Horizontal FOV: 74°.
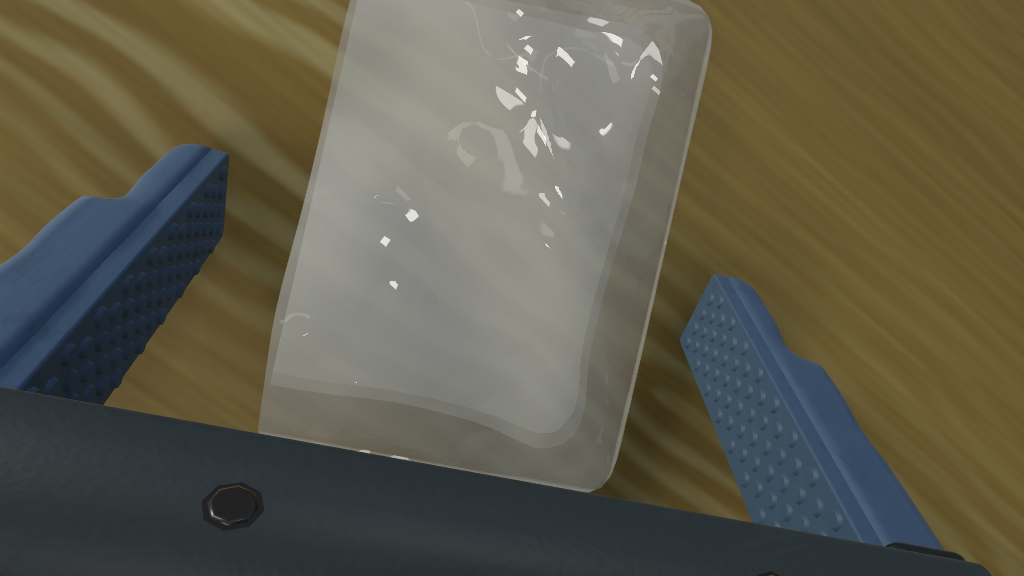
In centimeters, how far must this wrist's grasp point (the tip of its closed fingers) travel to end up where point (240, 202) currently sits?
5.4

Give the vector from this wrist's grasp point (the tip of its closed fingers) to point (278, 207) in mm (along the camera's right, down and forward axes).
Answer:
(-44, -11, 2)

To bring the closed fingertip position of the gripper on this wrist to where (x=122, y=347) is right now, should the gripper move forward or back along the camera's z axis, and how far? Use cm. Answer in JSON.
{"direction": "back", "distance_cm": 4.9}

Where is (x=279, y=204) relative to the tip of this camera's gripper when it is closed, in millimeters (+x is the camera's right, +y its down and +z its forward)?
(-44, -11, 2)

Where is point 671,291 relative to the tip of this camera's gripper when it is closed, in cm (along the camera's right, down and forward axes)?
(4.8, 0.8, 1.8)

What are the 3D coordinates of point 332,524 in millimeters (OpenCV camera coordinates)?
(-15, 20, 57)

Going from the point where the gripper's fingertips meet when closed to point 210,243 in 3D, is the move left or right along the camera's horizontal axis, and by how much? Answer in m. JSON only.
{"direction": "left", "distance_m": 0.053}

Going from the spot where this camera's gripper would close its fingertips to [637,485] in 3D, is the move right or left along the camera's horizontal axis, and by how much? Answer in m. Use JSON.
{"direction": "right", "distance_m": 0.039}

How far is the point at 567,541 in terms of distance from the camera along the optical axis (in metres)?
0.063

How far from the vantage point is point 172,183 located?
0.121m

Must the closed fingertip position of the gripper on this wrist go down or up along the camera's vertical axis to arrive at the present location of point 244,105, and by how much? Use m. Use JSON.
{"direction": "up", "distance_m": 0.033}

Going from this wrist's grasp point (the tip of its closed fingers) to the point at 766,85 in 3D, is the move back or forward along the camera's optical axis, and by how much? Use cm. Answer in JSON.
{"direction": "forward", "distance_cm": 2.0}

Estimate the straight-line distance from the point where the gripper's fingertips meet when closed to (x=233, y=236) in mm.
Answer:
54

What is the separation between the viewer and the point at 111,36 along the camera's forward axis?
147mm

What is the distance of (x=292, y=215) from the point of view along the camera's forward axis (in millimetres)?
155

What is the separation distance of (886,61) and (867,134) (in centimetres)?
2.0

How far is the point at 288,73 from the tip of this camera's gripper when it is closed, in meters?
0.059

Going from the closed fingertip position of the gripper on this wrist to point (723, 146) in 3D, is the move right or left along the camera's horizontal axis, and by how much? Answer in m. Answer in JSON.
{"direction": "right", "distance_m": 0.061}

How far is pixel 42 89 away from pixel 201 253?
0.054m

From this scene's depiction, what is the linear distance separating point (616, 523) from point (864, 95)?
0.155m
